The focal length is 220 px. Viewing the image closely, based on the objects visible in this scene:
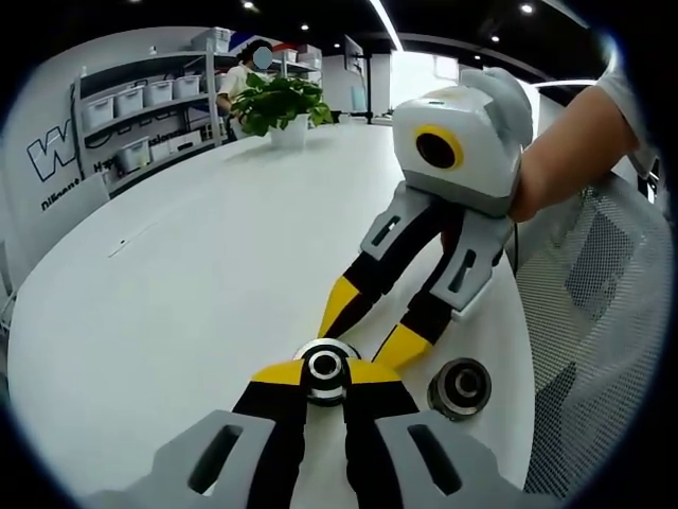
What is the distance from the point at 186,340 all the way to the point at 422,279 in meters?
0.22

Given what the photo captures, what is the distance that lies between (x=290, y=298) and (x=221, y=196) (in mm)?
310

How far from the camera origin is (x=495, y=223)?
0.346 feet

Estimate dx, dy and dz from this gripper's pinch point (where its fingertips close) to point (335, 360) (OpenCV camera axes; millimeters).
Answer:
(-4, 1, 7)

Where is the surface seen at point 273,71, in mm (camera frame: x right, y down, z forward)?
(-975, -2945, 2531)

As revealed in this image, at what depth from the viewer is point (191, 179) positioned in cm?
52.4

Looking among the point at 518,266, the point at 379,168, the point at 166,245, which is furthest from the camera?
the point at 379,168

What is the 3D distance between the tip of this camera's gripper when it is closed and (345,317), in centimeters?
3.7

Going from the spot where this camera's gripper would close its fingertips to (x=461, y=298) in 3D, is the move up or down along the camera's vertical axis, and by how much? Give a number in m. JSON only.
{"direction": "up", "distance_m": 0.038}

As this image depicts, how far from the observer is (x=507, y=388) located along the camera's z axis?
11.0 cm

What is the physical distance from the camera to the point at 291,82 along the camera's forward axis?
58.3 cm

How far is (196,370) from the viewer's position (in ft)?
0.43

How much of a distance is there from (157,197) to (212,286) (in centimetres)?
47.3

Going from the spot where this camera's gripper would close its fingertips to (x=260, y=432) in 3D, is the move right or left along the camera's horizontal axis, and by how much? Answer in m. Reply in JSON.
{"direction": "left", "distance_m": 0.026}

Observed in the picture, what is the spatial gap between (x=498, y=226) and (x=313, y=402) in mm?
151

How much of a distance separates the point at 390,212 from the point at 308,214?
0.579ft

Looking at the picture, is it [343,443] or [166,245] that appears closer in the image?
[343,443]

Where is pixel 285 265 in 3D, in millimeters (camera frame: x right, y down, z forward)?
(-51, 7, 224)

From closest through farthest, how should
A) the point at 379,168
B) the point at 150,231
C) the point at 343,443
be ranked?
the point at 343,443 → the point at 150,231 → the point at 379,168

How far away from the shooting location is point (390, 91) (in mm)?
3909

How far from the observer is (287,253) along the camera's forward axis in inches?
9.41

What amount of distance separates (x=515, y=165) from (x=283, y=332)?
0.623ft

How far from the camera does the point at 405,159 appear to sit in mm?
122

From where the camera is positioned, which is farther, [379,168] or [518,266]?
[379,168]

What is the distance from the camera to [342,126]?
132.7 centimetres

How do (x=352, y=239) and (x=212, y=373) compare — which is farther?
(x=352, y=239)

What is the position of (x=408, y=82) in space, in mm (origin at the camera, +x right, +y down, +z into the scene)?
(1615, -3909, 3657)
